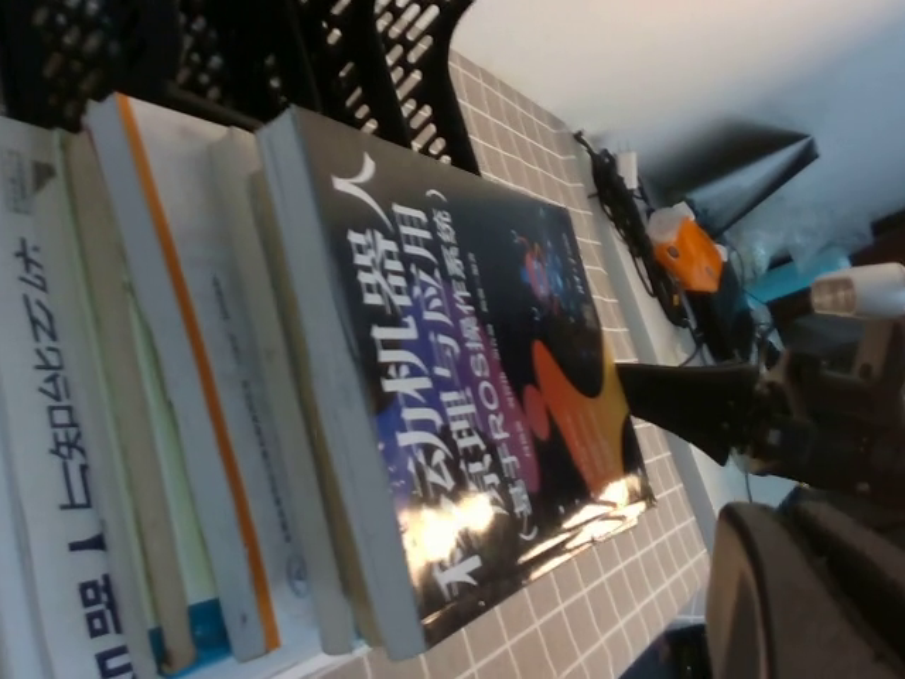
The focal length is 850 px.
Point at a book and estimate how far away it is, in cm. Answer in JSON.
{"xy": [152, 147], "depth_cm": 28.8}
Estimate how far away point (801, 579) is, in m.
0.088
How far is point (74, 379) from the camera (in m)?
0.282
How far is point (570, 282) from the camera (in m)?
0.460
